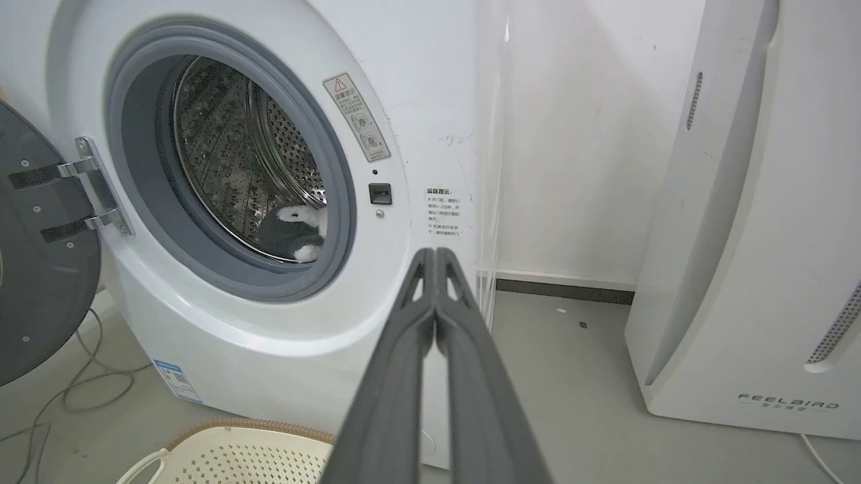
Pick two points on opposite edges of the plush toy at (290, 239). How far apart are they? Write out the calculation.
Real size ≈ 9.2 cm
Edge pixels: (288, 258), (295, 206)
Size in pixels = √((295 - 288)² + (258 - 206)²) = 52 px
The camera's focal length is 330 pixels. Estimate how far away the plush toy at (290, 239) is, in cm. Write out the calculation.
Depth = focal length · real size / size in pixels = 330 · 9.2 / 52 = 58.4 cm
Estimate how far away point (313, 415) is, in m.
0.539
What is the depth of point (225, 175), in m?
0.561
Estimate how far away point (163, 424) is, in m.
0.640
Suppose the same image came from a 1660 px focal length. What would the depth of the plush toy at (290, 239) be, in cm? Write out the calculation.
Depth = focal length · real size / size in pixels = 1660 · 9.2 / 52 = 293.7 cm
